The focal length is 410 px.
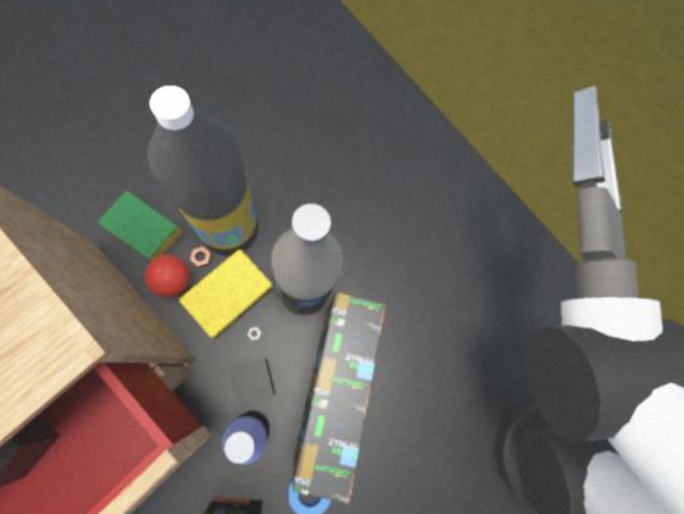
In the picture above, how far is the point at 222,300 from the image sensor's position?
0.558 m

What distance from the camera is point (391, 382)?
0.589 meters

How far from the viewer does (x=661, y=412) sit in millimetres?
330

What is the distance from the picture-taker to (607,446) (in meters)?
0.468

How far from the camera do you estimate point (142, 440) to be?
0.400 m

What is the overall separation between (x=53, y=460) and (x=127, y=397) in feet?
0.513

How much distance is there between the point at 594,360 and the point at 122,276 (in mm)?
583

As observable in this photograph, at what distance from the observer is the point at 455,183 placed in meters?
0.686

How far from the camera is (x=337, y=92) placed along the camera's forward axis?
0.707m

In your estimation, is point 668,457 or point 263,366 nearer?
point 668,457

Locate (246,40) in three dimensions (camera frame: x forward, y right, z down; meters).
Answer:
(0.715, -0.170, -0.382)

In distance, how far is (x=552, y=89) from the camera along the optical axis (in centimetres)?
176.2

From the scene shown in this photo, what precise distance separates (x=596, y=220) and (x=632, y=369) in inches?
5.15

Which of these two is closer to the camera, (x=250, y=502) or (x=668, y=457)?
(x=668, y=457)

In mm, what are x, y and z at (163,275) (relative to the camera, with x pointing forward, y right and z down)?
(538, -241, 25)

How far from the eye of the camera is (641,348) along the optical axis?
1.163 ft

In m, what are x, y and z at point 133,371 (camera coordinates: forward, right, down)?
(0.365, -0.192, 0.105)

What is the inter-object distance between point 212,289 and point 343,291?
0.626ft

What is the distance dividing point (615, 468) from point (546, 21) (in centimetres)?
201.7

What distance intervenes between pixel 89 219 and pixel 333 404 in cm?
46.4
